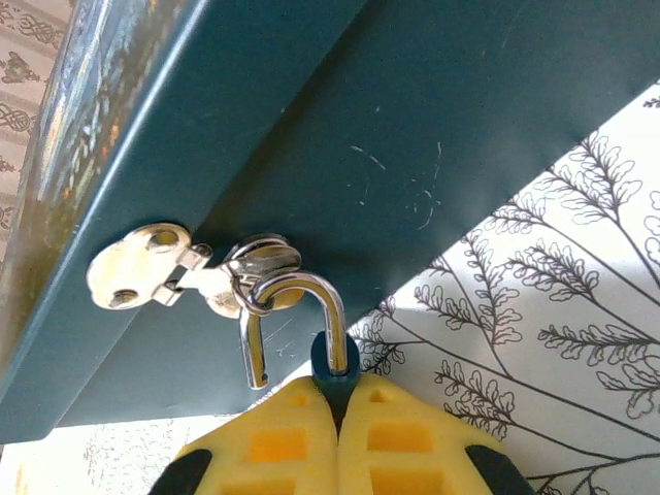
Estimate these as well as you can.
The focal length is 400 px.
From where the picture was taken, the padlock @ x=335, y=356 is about 8.4 cm away.
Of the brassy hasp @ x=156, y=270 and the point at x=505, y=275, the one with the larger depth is the point at x=505, y=275.
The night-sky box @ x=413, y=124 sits 6.6 cm from the camera.
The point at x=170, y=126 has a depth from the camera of 5.0 cm.
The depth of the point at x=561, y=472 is 7.1 cm.
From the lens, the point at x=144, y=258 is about 6.3 cm away.
